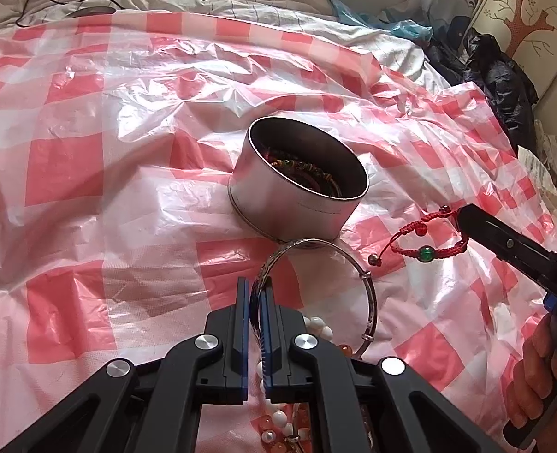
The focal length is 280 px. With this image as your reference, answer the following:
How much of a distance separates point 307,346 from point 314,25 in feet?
2.373

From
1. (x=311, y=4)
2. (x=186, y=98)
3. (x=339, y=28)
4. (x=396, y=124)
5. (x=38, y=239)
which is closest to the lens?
(x=38, y=239)

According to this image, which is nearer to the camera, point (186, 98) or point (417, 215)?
point (186, 98)

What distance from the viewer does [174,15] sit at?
335 mm

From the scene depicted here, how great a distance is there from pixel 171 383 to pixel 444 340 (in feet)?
0.720

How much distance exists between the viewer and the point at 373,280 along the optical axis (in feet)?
0.672

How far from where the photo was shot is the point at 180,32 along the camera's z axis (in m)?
0.345

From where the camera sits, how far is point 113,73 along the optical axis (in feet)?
0.725

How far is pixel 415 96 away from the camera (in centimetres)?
61.2

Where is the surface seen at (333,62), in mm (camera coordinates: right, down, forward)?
(108, -297, 456)

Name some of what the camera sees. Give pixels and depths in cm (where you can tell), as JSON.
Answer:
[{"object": "round tin", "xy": [298, 209], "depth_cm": 17.6}, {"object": "red cord bracelet", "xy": [420, 244]}]

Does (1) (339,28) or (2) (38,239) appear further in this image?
(1) (339,28)

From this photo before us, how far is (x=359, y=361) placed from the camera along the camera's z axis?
78 mm

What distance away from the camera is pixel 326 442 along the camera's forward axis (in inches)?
1.85

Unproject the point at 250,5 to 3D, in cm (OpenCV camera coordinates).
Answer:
(-5.3, -52.0, 52.2)

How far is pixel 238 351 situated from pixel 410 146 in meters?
0.382

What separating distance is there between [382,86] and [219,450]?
2.153 ft

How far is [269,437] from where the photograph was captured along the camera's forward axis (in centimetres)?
11.9
